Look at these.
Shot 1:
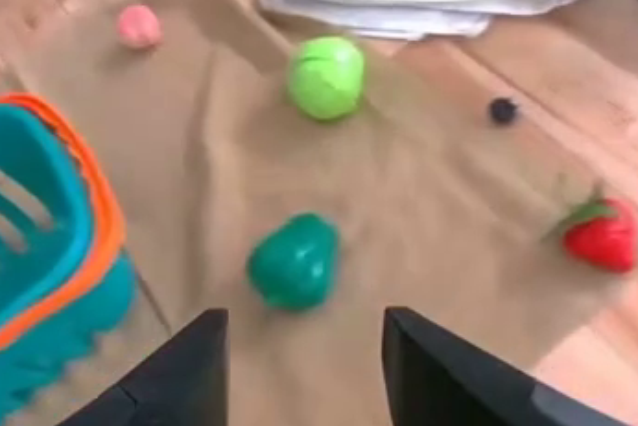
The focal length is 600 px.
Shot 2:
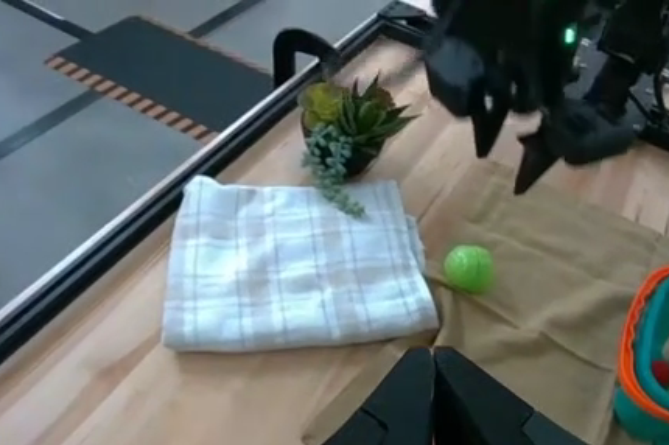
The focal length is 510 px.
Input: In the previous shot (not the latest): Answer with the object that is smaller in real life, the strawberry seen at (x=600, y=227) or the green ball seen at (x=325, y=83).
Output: the strawberry
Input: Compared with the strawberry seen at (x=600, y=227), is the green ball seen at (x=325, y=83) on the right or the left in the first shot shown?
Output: left
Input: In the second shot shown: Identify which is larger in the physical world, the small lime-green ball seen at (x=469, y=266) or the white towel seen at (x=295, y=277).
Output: the white towel
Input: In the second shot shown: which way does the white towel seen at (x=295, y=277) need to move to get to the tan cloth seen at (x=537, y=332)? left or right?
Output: right
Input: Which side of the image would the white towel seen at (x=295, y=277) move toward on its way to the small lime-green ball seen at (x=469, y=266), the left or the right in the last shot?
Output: right
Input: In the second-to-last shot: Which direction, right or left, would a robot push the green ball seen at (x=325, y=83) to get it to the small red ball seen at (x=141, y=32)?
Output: left
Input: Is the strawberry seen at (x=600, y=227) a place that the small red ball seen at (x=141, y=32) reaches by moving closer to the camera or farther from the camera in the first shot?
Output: closer
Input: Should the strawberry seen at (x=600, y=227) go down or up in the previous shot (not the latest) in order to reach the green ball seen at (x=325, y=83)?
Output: up
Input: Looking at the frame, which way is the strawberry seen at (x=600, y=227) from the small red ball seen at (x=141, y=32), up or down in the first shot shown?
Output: down
